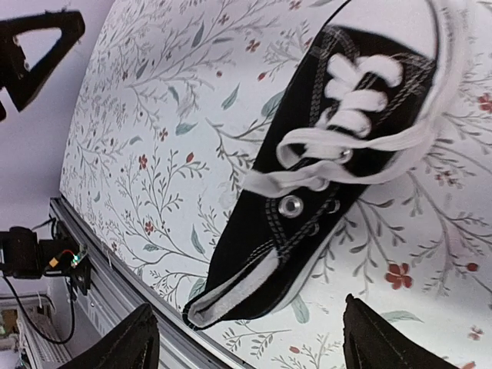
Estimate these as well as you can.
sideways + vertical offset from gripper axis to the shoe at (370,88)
right: 2.3 in, then up: 3.2 in
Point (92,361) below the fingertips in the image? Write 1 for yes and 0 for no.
1
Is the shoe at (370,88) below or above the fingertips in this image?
above
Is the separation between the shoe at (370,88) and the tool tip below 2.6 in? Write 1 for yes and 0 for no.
0
